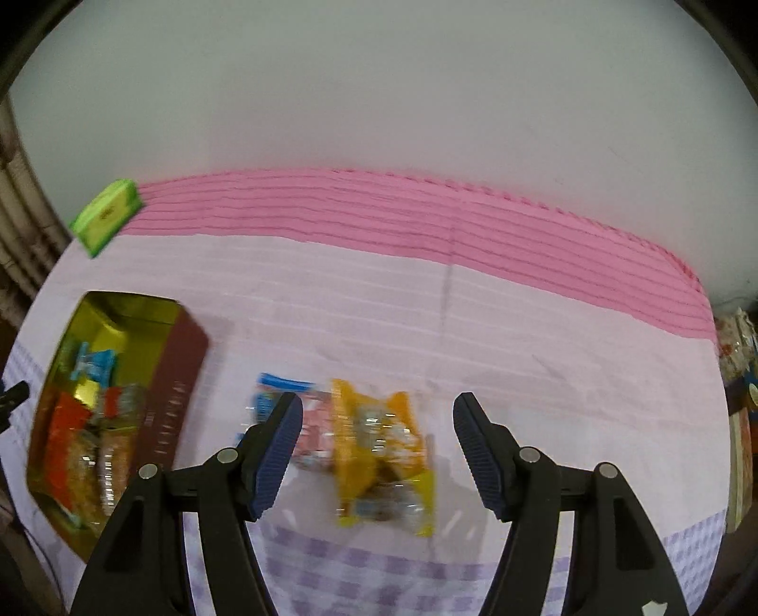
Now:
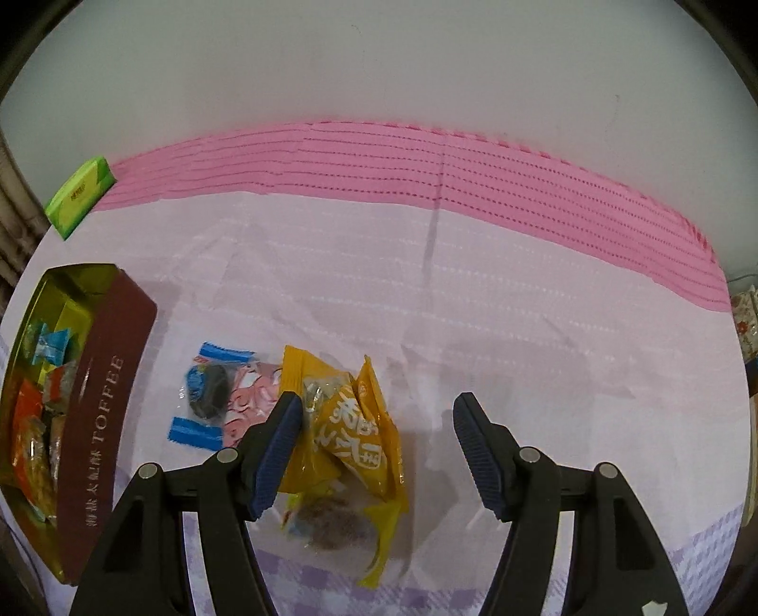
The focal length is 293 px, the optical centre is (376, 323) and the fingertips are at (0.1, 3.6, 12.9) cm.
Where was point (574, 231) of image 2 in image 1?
[566, 279]
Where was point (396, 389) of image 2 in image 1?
[423, 414]
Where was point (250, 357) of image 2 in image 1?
[309, 387]
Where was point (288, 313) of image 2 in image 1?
[333, 351]
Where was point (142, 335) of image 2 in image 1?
[198, 363]
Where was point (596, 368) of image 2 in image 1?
[583, 396]
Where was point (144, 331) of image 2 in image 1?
[200, 360]
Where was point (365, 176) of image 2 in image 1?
[389, 229]
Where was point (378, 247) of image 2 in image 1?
[404, 298]
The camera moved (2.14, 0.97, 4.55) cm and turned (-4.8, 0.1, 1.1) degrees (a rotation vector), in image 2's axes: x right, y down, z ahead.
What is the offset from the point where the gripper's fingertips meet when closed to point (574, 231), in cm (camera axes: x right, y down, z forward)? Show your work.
Same point in image 1: (566, 279)
Lens distortion: too large to triangulate
Depth ≈ 20.4 cm
Right of the camera ≈ 17.4 cm
Down from the camera ≈ -8.1 cm
From the fingertips = (right, down, depth) - fingertips = (17.4, -8.1, 20.4) - (0.1, 3.6, 12.9) = (17.3, -11.7, 7.5) cm
Between the fingers? no
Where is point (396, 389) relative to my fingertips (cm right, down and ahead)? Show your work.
Same point in image 1: (423, 414)
Lens distortion: too large to triangulate
Depth ≈ 14.7 cm
Right of the camera = (x - centre x) × depth / focal length = (396 - 376) × 14.7 / 293 = 1.0 cm
Down from the camera = (y - centre y) × depth / focal length = (389 - 323) × 14.7 / 293 = 3.3 cm
From the fingertips = (right, down, depth) - fingertips = (1.0, 3.3, 14.7) - (0.1, 3.6, 12.9) = (0.9, -0.3, 1.8) cm
Between the fingers? no
